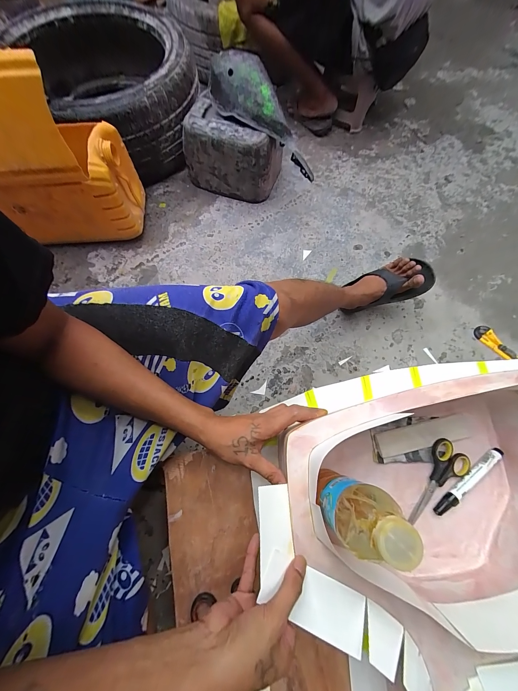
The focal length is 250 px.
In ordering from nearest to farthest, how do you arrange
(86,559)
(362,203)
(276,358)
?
(86,559), (276,358), (362,203)

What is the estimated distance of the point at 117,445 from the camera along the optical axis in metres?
0.363

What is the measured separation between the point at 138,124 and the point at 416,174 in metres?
1.032

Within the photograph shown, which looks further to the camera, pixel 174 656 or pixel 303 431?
pixel 303 431

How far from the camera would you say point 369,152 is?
1059mm

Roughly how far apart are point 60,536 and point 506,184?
5.474ft

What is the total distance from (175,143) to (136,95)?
15.9 centimetres

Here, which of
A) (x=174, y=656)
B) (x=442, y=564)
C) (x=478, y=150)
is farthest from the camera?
(x=478, y=150)

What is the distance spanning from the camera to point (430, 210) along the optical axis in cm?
95.4

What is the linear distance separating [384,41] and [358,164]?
13.04 inches

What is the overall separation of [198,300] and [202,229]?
658 millimetres

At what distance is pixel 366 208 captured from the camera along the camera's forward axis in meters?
0.944

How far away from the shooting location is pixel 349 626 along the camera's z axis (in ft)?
0.883

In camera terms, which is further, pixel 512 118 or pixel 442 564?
pixel 512 118

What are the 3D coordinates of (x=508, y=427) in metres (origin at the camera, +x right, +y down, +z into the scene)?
(0.390, 0.129, 0.395)

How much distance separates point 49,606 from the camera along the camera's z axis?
0.292 m

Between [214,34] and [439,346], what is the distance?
142.6cm

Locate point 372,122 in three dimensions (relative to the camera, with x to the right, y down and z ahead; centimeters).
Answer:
(49.2, -96.5, 109.1)

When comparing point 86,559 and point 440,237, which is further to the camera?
point 440,237

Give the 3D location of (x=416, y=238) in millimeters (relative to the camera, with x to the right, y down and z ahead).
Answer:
(570, -385, 911)

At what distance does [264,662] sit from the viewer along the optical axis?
0.712ft

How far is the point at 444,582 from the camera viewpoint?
0.333 meters

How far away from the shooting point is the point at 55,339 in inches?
11.96
